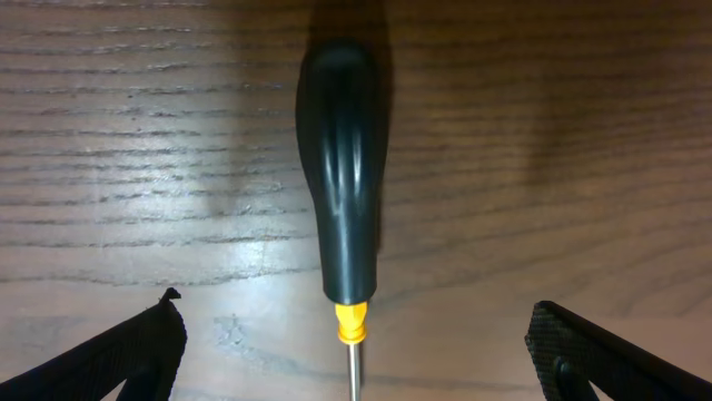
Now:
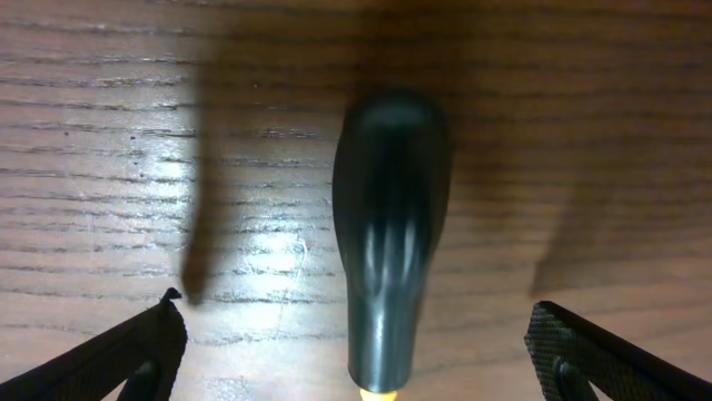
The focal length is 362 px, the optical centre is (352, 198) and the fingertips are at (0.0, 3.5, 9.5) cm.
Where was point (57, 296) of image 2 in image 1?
[67, 247]
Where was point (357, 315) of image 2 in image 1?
[324, 233]
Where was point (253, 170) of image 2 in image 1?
[232, 120]
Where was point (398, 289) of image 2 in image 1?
[353, 199]
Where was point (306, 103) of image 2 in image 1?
[271, 59]
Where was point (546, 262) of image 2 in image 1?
[482, 188]
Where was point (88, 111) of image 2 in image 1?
[92, 76]
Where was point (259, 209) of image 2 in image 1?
[239, 155]
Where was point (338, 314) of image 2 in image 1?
[313, 247]
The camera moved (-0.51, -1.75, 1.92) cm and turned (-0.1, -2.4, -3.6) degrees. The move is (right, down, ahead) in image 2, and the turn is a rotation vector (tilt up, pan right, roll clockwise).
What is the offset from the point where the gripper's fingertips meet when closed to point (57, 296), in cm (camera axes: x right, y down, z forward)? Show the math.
Same point in image 1: (67, 247)
Lens distortion: small
Without the rotation = (67, 247) rotated by (0.1, 2.4, 3.6) degrees = (88, 228)
Disparity in y = 228 − 296 = -68 px
Pixels from centre = 228 − 198 = 30 px
Depth = (focal length × move down − pixels from centre × move ahead) ÷ disparity = (362 × (-1.75) − 30 × 1.92) ÷ (-68) = (-633.5 − 57.6) ÷ (-68) = -691.1 ÷ (-68) = 10.2 cm
Right of the camera = (x − centre x) × depth ÷ focal length = (57 − 352) × 10.2 ÷ 362 = -8.3 cm
Down from the camera = (y − centre y) × depth ÷ focal length = (296 − 198) × 10.2 ÷ 362 = 2.8 cm
Offset = (right, down, depth) − fingertips = (-8.3, 2.8, 10.2) − (0.0, 3.5, 9.5) = (-8.3, -0.7, 0.7) cm
Is that point where the fingertips would close? no
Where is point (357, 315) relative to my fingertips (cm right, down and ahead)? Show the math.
Same point in image 1: (324, 233)
Lens distortion: small
Without the rotation = (324, 233) rotated by (0.1, 2.4, 3.6) degrees = (337, 231)
Disparity in y = 231 − 315 = -84 px
Pixels from centre = 231 − 198 = 33 px
Depth = (focal length × move down − pixels from centre × move ahead) ÷ disparity = (362 × (-1.75) − 33 × 1.92) ÷ (-84) = (-633.5 − 63.36) ÷ (-84) = -696.86 ÷ (-84) = 8.3 cm
Right of the camera = (x − centre x) × depth ÷ focal length = (357 − 352) × 8.3 ÷ 362 = 0.1 cm
Down from the camera = (y − centre y) × depth ÷ focal length = (315 − 198) × 8.3 ÷ 362 = 2.7 cm
Offset = (right, down, depth) − fingertips = (0.1, 2.7, 8.3) − (0.0, 3.5, 9.5) = (0.1, -0.8, -1.2) cm
Is that point where the fingertips would close? maybe
